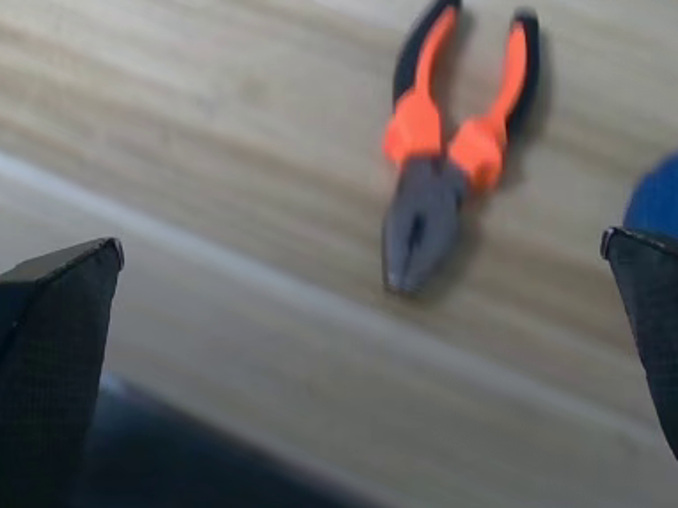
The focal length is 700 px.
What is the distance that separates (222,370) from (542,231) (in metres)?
0.122

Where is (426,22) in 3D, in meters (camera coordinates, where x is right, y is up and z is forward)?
(0.036, 0.096, 0.286)

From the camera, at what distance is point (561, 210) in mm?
258

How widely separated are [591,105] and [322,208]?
0.127 meters

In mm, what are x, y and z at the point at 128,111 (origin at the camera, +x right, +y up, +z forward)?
(-80, 54, 258)

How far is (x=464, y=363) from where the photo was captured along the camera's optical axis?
222 millimetres

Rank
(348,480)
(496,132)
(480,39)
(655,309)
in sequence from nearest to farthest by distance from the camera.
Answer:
(655,309)
(348,480)
(496,132)
(480,39)

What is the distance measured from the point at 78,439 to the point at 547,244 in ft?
0.641

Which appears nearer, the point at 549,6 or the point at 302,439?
the point at 302,439

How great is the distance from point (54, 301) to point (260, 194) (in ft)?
0.552

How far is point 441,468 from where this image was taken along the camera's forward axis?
8.06 inches

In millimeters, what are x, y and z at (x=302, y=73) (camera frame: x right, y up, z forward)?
(-15, 73, 279)

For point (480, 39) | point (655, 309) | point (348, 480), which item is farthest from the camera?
point (480, 39)

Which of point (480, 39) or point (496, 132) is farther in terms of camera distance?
point (480, 39)

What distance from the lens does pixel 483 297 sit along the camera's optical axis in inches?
9.21

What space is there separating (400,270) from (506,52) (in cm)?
12.8

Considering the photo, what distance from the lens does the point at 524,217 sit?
0.254m

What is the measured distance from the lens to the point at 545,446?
211 millimetres

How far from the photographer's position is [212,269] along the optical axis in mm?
228

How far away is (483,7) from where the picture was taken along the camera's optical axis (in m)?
0.312

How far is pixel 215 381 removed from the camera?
0.209 meters

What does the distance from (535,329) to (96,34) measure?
20.4 cm
